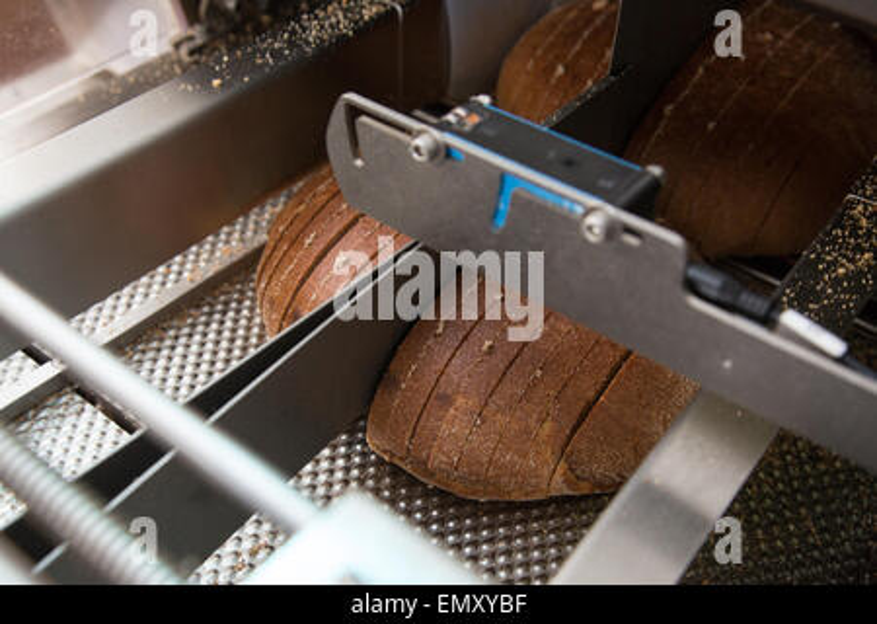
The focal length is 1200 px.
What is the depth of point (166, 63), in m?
0.705
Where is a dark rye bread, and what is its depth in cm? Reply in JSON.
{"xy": [519, 410], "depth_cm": 61.8}
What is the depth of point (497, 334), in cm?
63.5
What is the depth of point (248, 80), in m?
0.647
